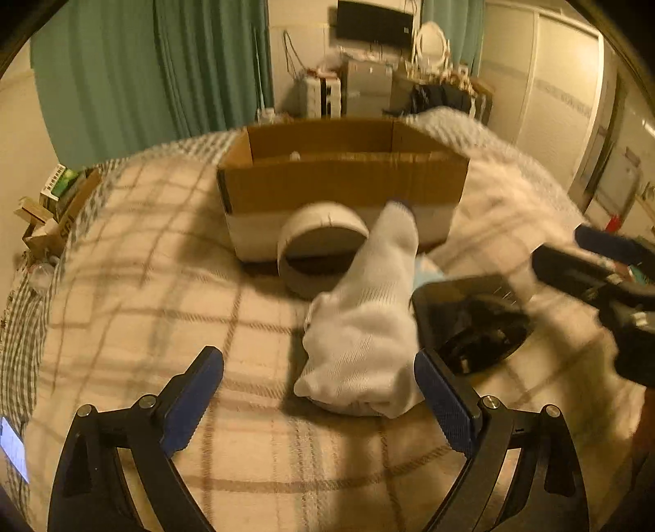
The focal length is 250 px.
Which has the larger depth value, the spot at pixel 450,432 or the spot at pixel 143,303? The spot at pixel 143,303 is the farther one.
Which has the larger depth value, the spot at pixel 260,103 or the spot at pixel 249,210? The spot at pixel 260,103 is the farther one.
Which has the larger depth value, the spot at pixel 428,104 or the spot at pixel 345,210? The spot at pixel 428,104 is the farther one.
